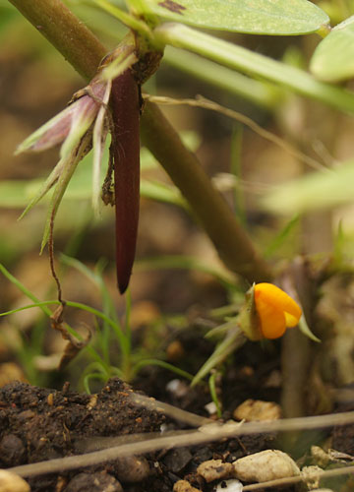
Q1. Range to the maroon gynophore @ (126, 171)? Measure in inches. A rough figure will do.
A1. 5 inches.

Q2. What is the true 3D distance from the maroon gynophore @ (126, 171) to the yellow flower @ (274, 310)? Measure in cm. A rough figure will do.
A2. 3 centimeters.

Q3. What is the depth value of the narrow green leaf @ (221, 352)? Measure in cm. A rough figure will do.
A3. 14 centimeters.

